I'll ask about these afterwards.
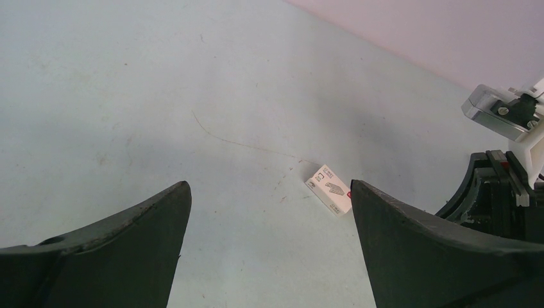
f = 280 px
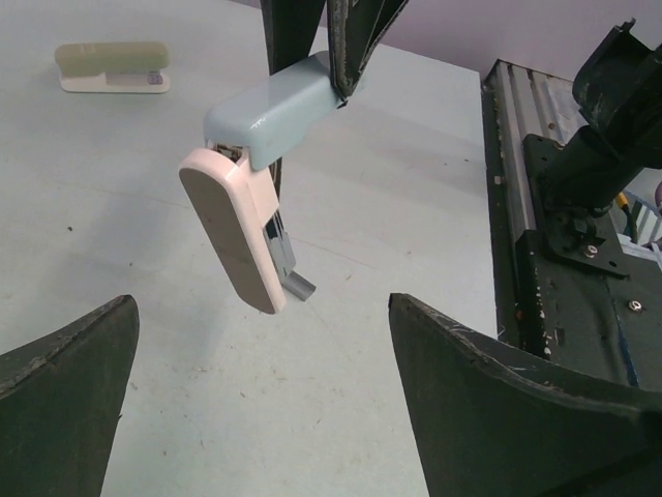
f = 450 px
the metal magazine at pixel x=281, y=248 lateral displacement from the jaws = 0.8 centimeters right
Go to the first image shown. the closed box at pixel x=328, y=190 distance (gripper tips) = 16.8 centimeters
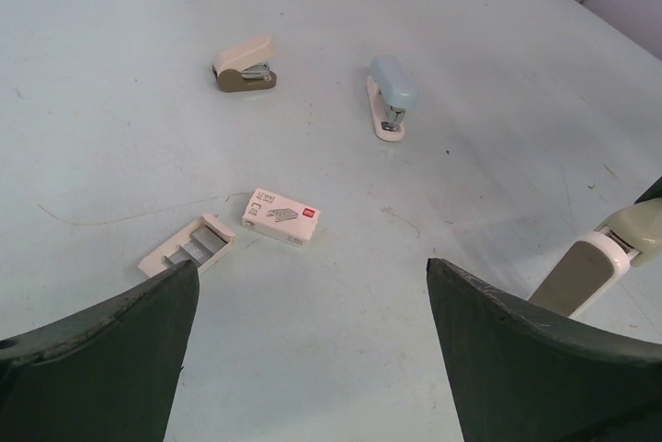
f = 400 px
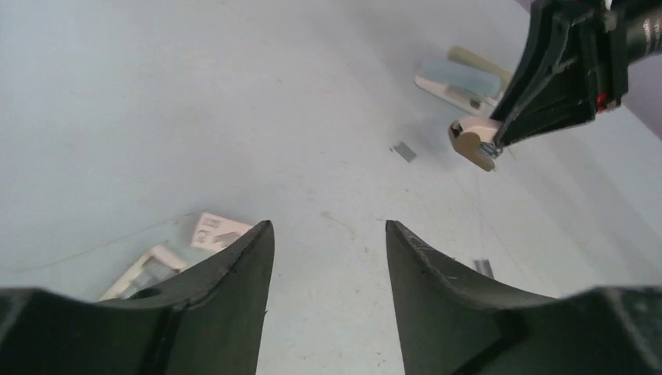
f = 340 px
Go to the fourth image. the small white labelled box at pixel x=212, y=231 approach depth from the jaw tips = 7.1 centimeters
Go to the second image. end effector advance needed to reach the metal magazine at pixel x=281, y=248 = 5.1 centimeters
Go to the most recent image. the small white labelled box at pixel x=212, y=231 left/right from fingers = 9.9 centimeters left
